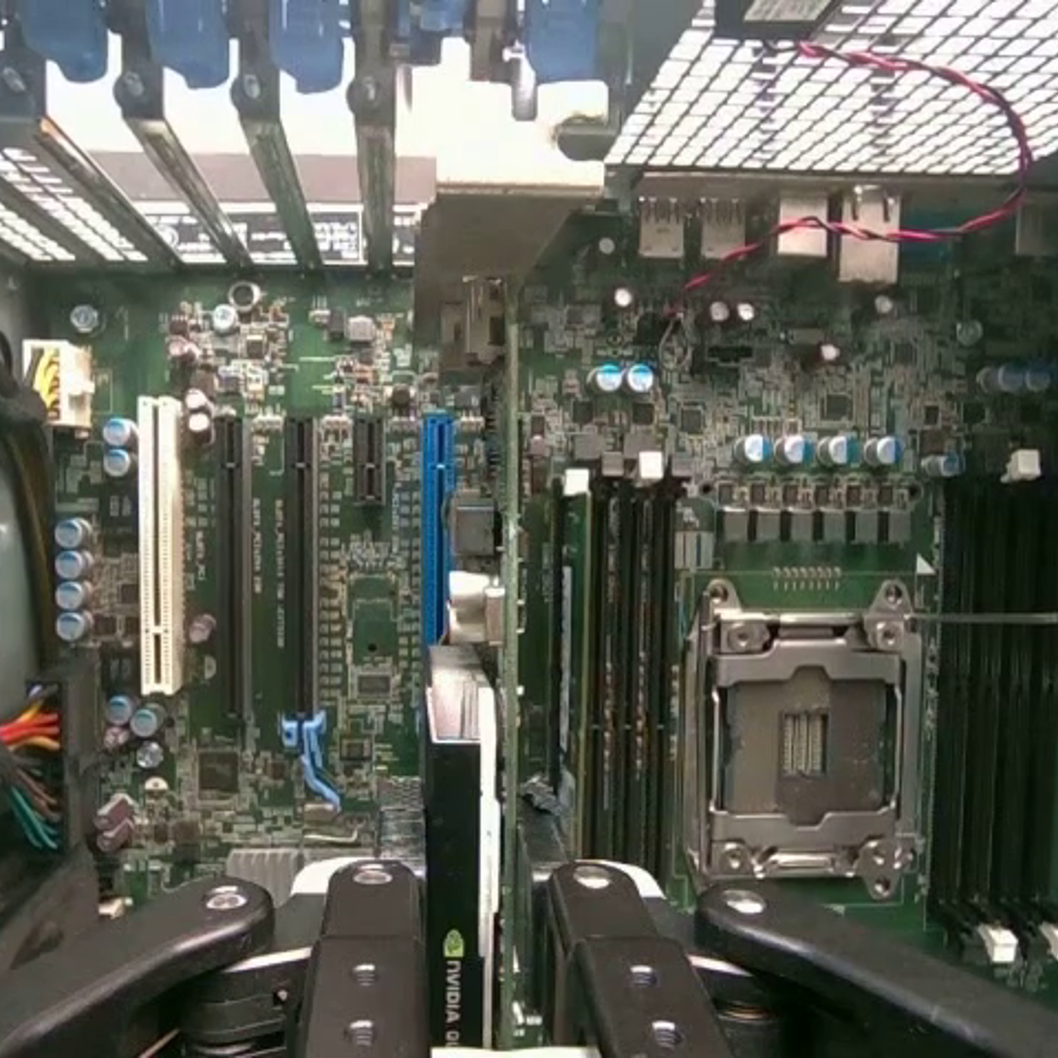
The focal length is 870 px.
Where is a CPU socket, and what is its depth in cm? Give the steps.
Pixel: (812, 715)
Opposite edges: (808, 613), (808, 876)
Span in pixels = 876 - 613 = 263 px
Real span ≈ 8.3 cm
Depth = focal length × real span / span in pixels = 870 × 8.3 / 263 = 27.5 cm
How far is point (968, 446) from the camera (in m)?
0.269
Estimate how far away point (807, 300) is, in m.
0.263
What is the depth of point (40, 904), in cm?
20.9
